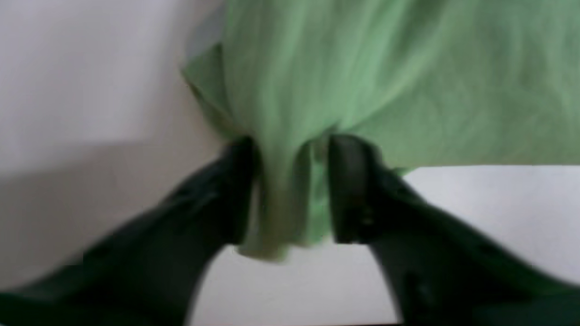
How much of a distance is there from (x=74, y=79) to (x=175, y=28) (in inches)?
2.97

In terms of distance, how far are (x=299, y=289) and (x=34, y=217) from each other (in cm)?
19.3

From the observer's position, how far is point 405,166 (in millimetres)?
137

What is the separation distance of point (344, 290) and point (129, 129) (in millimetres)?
175

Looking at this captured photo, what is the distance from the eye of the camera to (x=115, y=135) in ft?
0.55

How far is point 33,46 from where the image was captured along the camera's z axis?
0.17 meters

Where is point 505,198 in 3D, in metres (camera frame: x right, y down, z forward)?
(0.131, 0.022, 0.148)

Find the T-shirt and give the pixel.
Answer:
(368, 80)

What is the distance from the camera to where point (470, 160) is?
0.13 meters

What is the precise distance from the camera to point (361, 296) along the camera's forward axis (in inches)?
6.45

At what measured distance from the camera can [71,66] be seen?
0.17m

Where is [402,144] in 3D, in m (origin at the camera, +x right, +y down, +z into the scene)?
(0.061, -0.010, 0.136)

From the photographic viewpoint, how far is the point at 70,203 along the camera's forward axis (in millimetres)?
177

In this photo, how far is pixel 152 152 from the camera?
16.7 centimetres

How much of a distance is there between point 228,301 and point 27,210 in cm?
15.6
